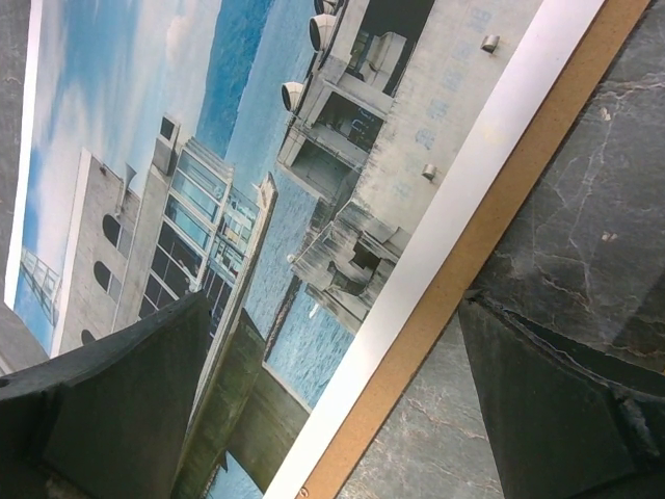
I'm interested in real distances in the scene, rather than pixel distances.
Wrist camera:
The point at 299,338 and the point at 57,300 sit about 23.0 centimeters from each other.
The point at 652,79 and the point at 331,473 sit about 18.7 centimeters from each other.
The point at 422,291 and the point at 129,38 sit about 19.6 centimeters from each other.
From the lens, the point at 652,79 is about 11.3 centimeters away.
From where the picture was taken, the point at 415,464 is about 17.6 centimeters away.
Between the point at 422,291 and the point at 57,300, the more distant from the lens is the point at 57,300.
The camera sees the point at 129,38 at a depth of 22.9 centimeters.
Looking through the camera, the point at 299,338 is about 19.6 centimeters away.
